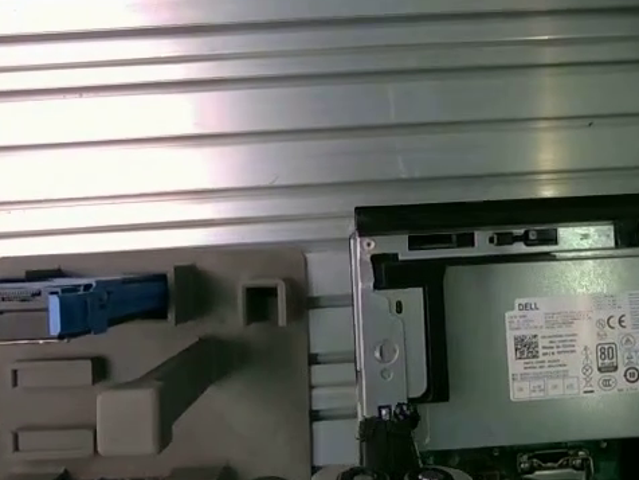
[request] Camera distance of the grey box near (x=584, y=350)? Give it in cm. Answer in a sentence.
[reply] The camera is separated from the grey box near (x=584, y=350) by 21.5cm.
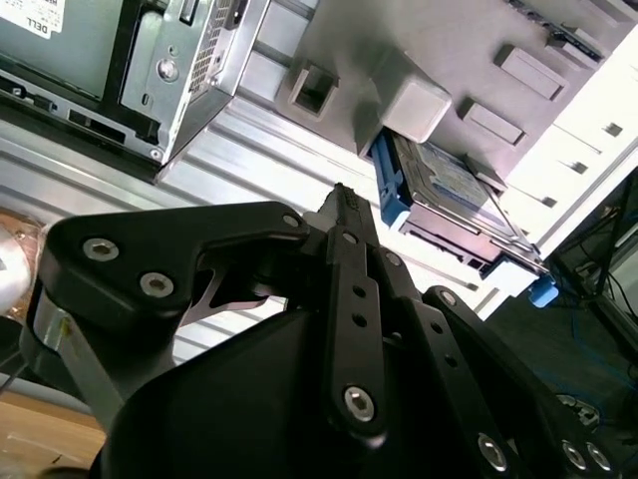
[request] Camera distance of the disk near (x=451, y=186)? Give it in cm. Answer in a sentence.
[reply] The camera is separated from the disk near (x=451, y=186) by 26.7cm.
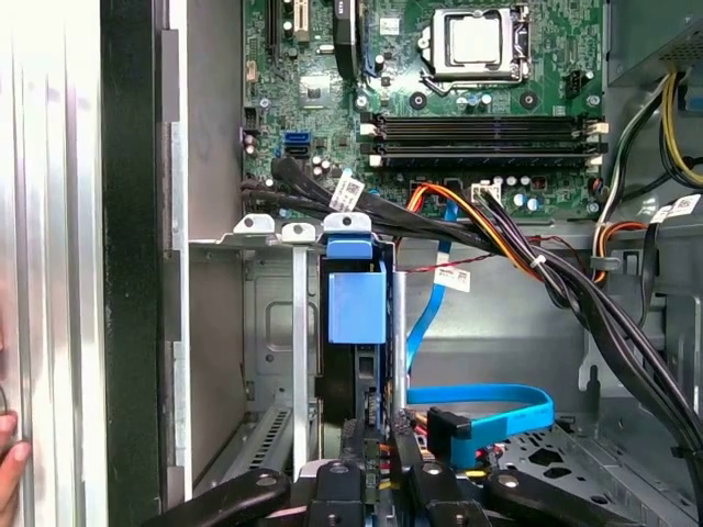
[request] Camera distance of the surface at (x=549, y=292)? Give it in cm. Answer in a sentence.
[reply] The camera is separated from the surface at (x=549, y=292) by 24.6cm.
